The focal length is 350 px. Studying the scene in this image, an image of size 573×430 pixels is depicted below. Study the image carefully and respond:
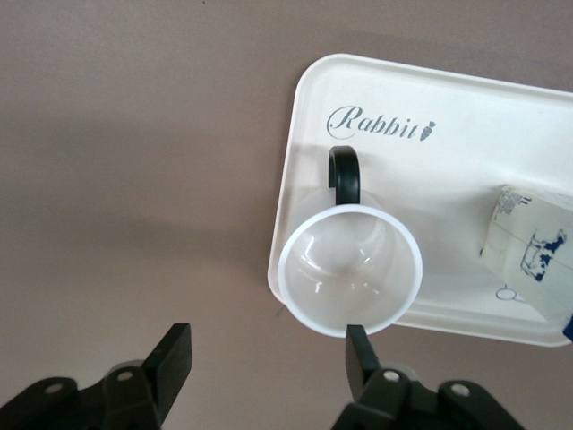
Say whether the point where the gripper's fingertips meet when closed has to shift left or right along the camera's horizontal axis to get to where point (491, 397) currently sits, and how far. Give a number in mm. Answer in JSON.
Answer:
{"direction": "right", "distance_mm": 70}

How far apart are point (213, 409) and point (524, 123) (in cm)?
40.7

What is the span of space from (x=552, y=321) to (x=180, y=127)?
30.5 cm

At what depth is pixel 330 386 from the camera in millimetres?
362

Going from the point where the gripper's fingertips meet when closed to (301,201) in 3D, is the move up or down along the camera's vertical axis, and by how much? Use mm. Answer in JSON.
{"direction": "up", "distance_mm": 77}

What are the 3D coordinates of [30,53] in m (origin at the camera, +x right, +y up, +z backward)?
(-0.206, 0.132, -0.275)

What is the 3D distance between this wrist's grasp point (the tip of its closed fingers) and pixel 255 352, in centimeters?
20.3

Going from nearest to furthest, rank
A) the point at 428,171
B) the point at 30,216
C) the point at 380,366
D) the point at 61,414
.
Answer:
the point at 61,414, the point at 380,366, the point at 428,171, the point at 30,216

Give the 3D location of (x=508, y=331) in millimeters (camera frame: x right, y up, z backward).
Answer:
(213, -110, -334)

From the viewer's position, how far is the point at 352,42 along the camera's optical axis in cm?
26.7

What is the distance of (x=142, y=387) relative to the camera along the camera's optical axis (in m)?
0.11

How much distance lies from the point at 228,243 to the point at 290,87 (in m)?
0.14

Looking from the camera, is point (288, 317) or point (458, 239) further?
point (288, 317)

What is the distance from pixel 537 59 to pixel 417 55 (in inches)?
3.66

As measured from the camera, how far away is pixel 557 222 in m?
0.23

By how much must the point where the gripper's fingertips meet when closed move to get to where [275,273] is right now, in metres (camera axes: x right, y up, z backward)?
(-0.003, 0.012, -0.153)

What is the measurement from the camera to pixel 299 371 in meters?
0.36

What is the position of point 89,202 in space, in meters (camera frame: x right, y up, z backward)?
(-0.180, 0.015, -0.310)

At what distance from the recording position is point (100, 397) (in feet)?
0.35

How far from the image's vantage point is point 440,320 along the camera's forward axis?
0.33 metres

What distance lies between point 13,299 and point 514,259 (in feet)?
1.49

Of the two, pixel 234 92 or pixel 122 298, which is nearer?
pixel 234 92

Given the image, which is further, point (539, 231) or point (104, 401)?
point (539, 231)

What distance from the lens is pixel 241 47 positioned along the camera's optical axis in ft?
0.89

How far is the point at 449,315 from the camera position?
331 millimetres

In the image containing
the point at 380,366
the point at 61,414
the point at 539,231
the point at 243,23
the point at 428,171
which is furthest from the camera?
the point at 428,171

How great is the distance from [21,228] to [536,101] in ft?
1.51
